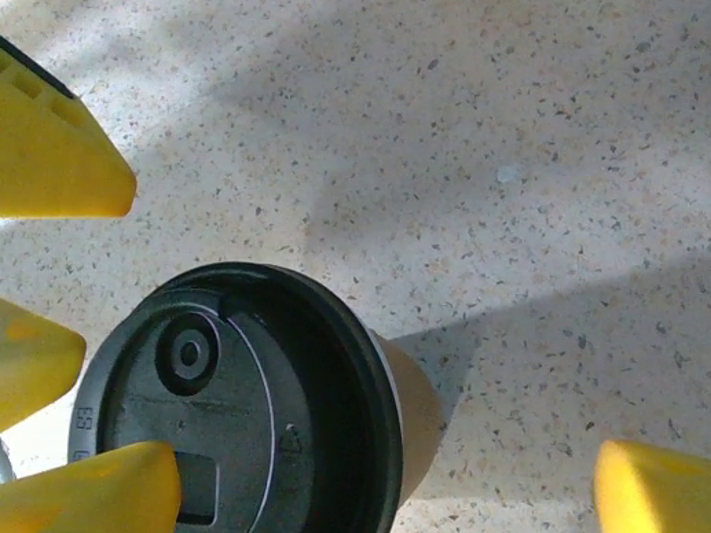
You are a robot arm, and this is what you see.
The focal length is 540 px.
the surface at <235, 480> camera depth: 11.2 cm.
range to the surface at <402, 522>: 20.3 cm.
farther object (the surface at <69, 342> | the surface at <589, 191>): The surface at <589, 191>.
